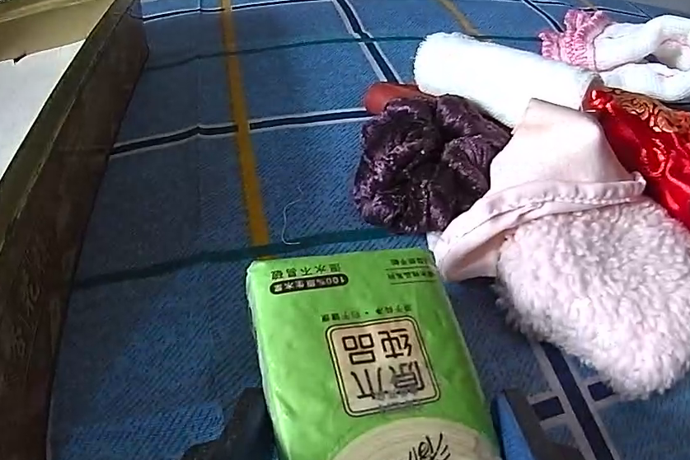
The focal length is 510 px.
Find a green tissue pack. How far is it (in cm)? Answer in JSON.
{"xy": [371, 391], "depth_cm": 10.3}
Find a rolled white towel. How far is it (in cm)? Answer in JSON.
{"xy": [499, 73], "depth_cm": 18.0}
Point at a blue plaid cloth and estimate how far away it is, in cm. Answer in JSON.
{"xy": [177, 213], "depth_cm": 17.6}
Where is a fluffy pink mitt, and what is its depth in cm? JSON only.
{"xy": [610, 296], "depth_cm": 12.8}
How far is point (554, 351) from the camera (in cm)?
14.9
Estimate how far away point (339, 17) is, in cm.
30.2
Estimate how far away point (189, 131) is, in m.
0.211
